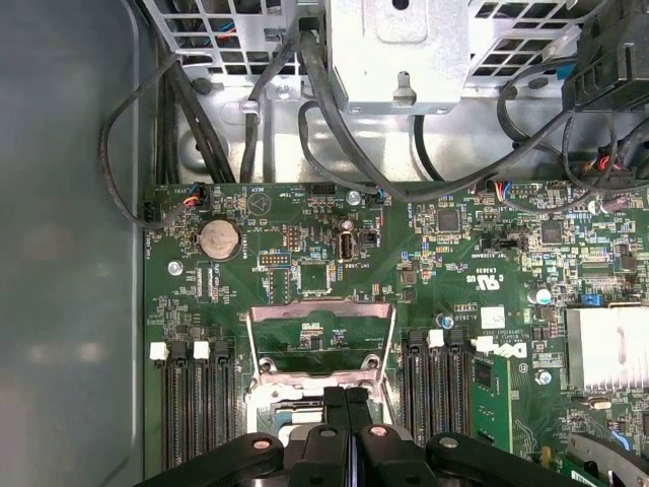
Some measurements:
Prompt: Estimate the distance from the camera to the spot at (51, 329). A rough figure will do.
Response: 5 in

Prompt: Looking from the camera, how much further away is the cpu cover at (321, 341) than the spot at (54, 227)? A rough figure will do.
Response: 3 in

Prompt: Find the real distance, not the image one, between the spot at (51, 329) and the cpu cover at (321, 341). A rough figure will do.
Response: 5 in

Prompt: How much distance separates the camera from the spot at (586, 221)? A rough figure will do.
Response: 9 in

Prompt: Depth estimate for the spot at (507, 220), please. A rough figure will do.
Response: 9 in

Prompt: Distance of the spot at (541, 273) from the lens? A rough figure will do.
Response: 9 in

